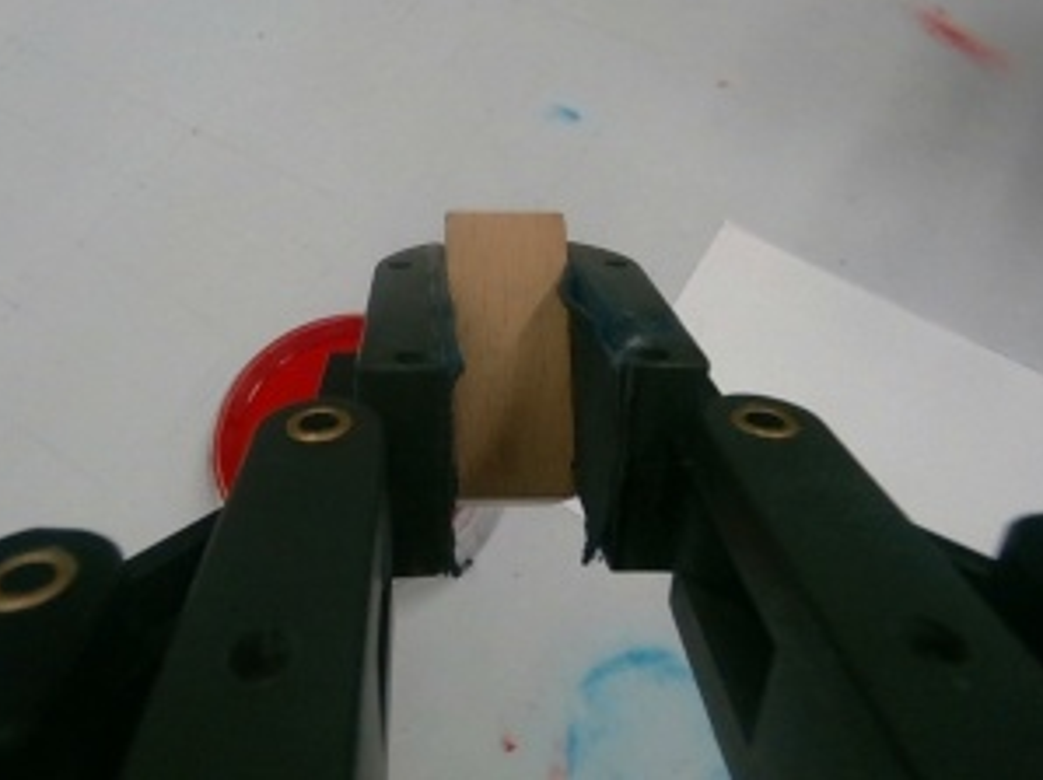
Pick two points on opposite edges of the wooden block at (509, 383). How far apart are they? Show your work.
True size ~ 3.7 cm
Opposite edges: (504, 216), (514, 499)
Size in the image = sqrt((514 - 504)**2 + (499 - 216)**2) = 283 px
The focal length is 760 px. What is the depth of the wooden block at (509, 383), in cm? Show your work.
Distance from the camera = focal length * true size / size in the image = 760 * 3.7 / 283 = 9.9 cm
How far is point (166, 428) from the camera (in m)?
0.230
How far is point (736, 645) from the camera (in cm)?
7.2
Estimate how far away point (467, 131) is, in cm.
27.6
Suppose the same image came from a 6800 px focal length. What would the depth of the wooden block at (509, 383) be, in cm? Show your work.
Distance from the camera = focal length * true size / size in the image = 6800 * 3.7 / 283 = 88.9 cm
